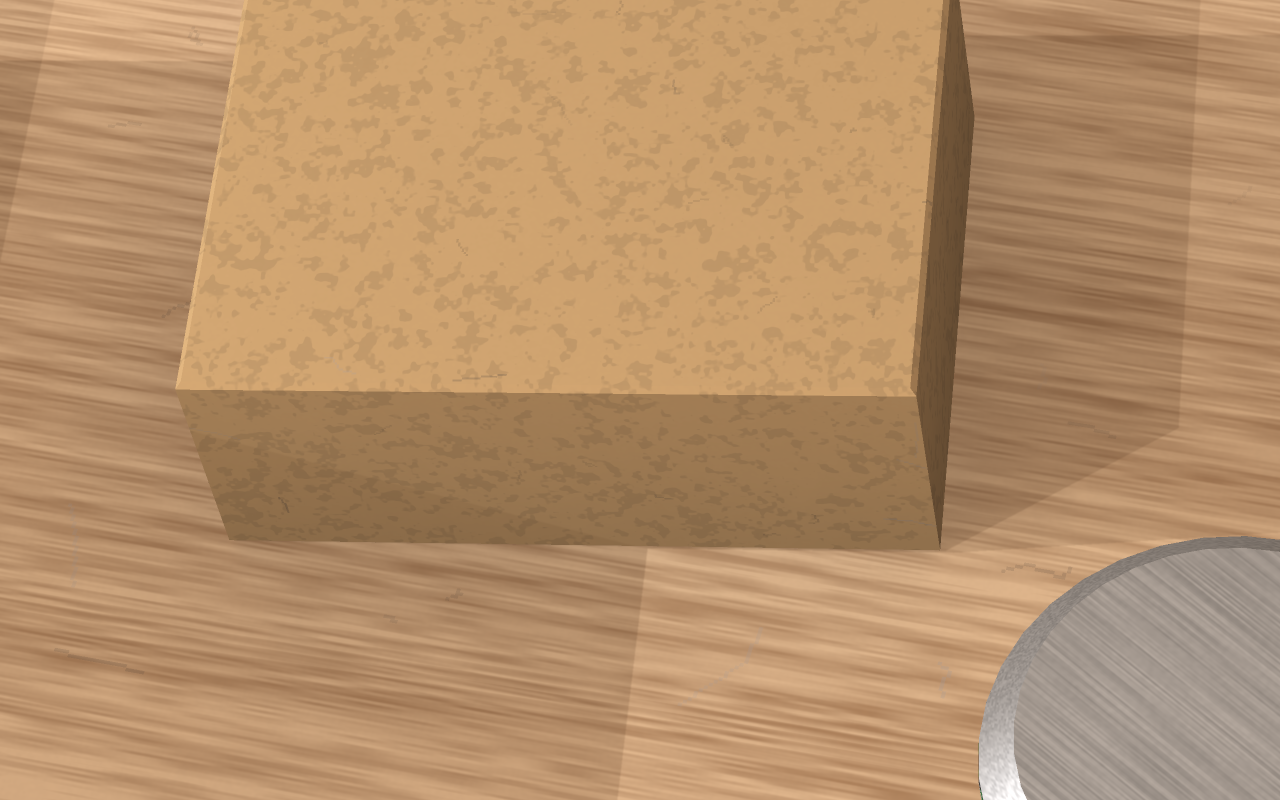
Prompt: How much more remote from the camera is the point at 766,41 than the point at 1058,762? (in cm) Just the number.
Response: 17.9

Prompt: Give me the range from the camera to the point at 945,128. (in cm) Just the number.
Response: 72.7

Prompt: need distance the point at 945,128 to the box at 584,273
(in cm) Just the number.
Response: 5.6

